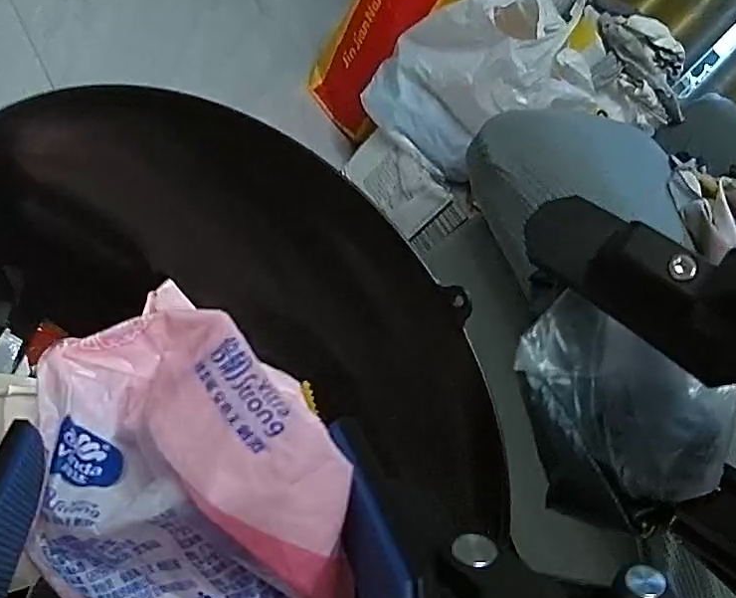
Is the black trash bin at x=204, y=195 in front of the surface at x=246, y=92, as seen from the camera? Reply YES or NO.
YES
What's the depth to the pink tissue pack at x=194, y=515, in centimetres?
9.8 cm
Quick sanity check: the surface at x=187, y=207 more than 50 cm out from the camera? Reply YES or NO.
NO
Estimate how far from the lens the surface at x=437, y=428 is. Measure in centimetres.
25.1 cm
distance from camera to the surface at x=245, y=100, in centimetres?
98.5 cm
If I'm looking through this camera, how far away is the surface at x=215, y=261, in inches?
10.5 in
